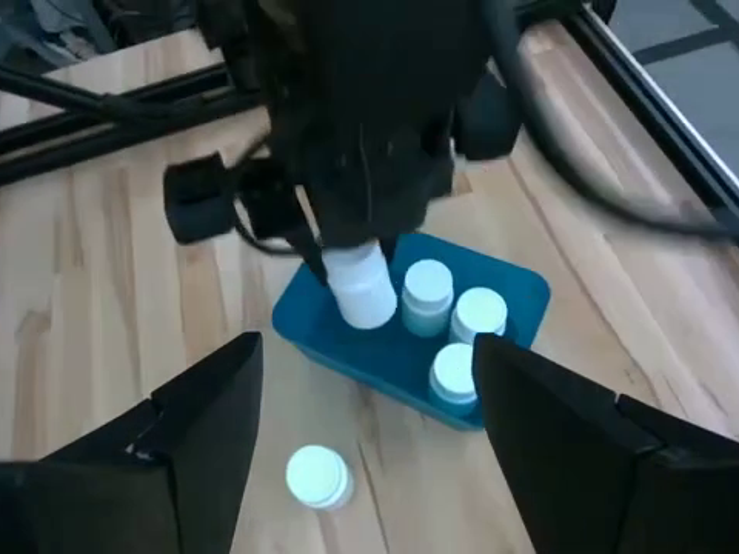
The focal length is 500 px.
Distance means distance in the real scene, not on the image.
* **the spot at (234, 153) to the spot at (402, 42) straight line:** 45 cm.
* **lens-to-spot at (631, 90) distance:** 53 cm.
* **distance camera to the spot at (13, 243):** 53 cm.
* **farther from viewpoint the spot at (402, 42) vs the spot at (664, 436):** The spot at (402, 42).
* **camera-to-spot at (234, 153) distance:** 56 cm.
